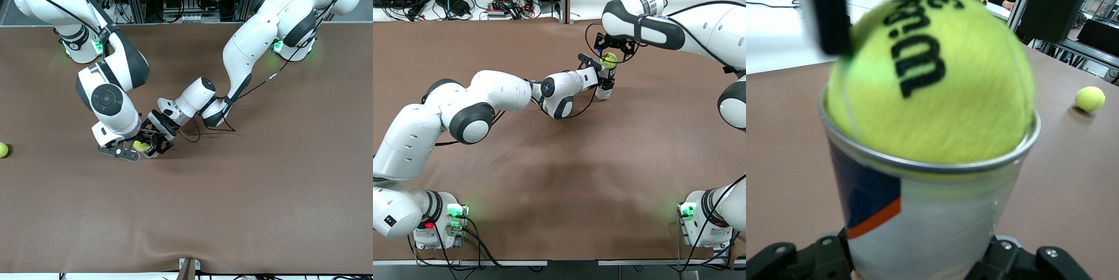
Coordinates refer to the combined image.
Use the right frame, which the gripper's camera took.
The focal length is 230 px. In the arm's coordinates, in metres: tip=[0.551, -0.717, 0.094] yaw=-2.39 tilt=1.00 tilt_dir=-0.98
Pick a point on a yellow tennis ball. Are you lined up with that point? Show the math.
Yellow tennis ball: at (932, 75)
Going straight down, the gripper lands at: (903, 276)
Gap right in the image ≈ -0.018 m, ignoring height (the point only appears right of the landing spot because of the viewpoint)
Gap up in the image ≈ -0.027 m, ignoring height (the point only appears above the landing spot because of the viewpoint)
Image right, in the arm's axes = (cos(yaw), sin(yaw)) = (cos(-2.39), sin(-2.39)) = (-0.731, -0.683)
Image up, in the arm's axes = (-sin(yaw), cos(yaw)) = (0.683, -0.731)
Move = gap right · image right + gap up · image up = -0.018 · (-0.731, -0.683) + (-0.027) · (0.683, -0.731) = (-0.005, 0.032) m
New position = tip + move = (0.551, -0.717) + (-0.005, 0.032) = (0.546, -0.685) m
Length of the move = √((-0.005)² + 0.032²) = 0.032 m
Lined up (within 0.02 m)? 0.032 ≥ 0.02, so no
